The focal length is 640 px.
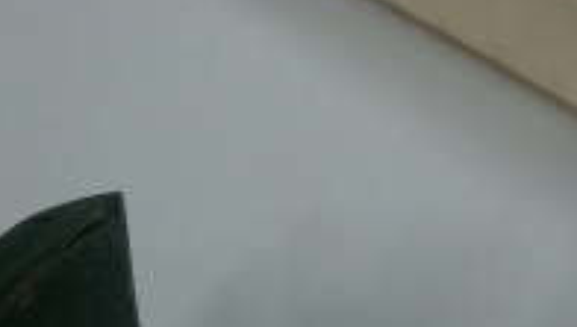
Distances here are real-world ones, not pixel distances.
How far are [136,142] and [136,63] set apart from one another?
0.04m

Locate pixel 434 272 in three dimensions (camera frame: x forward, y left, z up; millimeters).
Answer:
(180, -43, -32)

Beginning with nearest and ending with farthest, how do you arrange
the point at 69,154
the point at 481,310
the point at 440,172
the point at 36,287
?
the point at 36,287, the point at 481,310, the point at 440,172, the point at 69,154

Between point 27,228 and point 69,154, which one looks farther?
point 69,154

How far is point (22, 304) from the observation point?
2.75 inches

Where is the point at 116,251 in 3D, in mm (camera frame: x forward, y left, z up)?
(85, 22, -11)

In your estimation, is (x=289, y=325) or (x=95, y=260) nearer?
(x=95, y=260)

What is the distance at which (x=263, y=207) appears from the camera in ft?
0.67

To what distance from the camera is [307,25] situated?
0.26 m

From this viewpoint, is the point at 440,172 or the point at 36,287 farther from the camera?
the point at 440,172

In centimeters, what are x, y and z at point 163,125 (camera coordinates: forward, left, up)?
(23.1, 4.2, 1.3)

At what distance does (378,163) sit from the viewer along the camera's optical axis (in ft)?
0.69

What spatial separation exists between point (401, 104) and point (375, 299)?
0.253 ft

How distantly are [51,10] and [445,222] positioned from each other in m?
0.19

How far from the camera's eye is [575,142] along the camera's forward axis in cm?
20.4

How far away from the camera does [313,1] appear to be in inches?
10.54

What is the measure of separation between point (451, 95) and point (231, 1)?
10.4 cm

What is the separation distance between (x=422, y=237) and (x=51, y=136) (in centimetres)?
13.3

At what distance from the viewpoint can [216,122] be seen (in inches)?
9.05

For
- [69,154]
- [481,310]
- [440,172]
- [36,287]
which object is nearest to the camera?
[36,287]

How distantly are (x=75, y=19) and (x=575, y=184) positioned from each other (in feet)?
0.68

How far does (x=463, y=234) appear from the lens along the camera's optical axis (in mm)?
187

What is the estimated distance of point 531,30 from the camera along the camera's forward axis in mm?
196
